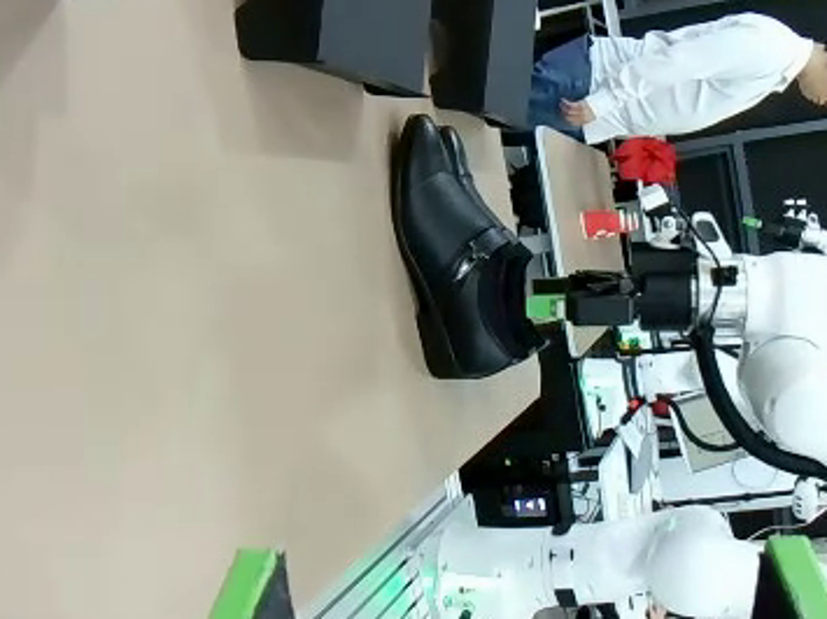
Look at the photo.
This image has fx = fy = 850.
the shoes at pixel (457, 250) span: 27 cm
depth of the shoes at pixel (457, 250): 81 cm
